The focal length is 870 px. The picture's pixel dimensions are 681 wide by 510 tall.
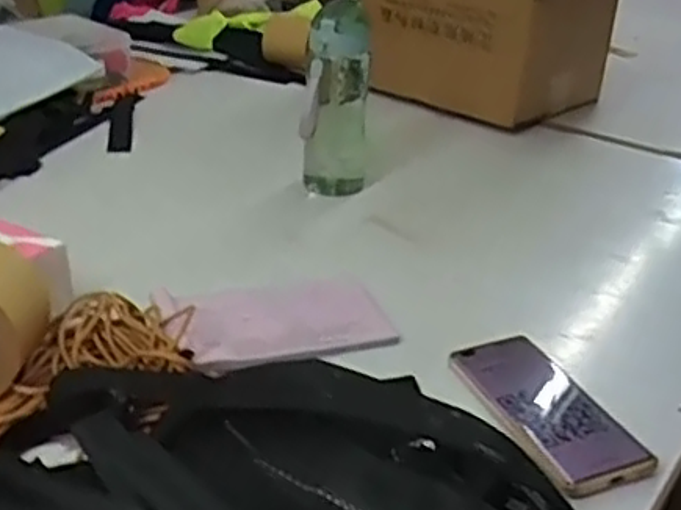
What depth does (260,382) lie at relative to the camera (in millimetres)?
568

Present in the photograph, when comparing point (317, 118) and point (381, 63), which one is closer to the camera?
point (317, 118)

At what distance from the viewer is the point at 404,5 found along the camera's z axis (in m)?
1.219

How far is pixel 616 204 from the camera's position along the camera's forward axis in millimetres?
1221

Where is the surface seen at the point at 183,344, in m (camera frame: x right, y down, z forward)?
(-0.125, 0.072, 0.691)

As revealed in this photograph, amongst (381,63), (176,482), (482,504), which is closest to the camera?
(482,504)

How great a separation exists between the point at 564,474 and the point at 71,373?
350mm

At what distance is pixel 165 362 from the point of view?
639mm

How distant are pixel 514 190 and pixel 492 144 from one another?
75mm

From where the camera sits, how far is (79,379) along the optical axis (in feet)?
2.021

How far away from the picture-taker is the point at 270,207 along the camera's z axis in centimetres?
92.9

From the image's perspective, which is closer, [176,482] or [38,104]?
[176,482]

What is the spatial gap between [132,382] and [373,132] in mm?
728

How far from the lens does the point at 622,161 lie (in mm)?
1174

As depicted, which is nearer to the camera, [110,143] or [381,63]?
[110,143]

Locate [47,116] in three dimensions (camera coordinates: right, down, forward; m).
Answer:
(-0.370, -0.175, 1.081)

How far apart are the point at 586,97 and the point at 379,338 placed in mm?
731

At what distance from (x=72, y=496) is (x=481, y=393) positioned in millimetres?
312

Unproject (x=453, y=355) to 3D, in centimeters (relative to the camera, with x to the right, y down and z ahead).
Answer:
(9.0, 8.1, 70.7)

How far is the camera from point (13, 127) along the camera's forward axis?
1046 millimetres

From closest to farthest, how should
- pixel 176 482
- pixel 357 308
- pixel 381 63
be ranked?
pixel 176 482 → pixel 357 308 → pixel 381 63

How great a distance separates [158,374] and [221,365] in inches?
2.27

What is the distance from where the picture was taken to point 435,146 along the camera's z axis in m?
1.249
